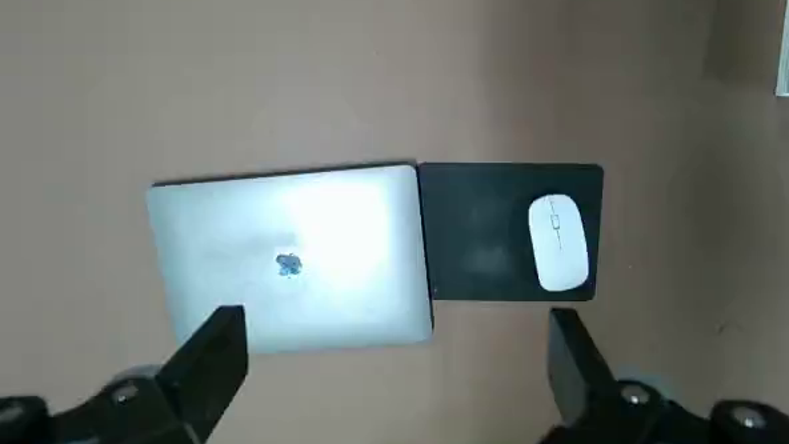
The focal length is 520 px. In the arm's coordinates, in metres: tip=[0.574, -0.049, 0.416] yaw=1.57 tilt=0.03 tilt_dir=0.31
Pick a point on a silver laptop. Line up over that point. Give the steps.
Silver laptop: at (317, 252)
Where the gripper would land: (424, 135)
Gap right in the image ≈ -0.121 m
Gap up in the image ≈ -0.130 m
Image right, in the arm's axes = (cos(yaw), sin(yaw)) = (cos(1.57), sin(1.57)) = (0.001, 1.000)
Image up, in the arm's axes = (-sin(yaw), cos(yaw)) = (-1.000, 0.001)
Move = gap right × image right + gap up × image up = -0.121 × (0.001, 1.000) + (-0.130) × (-1.000, 0.001) = (0.130, -0.121) m
Goal = tip + move = (0.574, -0.049) + (0.130, -0.121) = (0.704, -0.170) m
Distance to move = √(0.130² + (-0.121)²) = 0.178 m
Lined up already (within 0.02 m)? 0.178 ≥ 0.02, so no
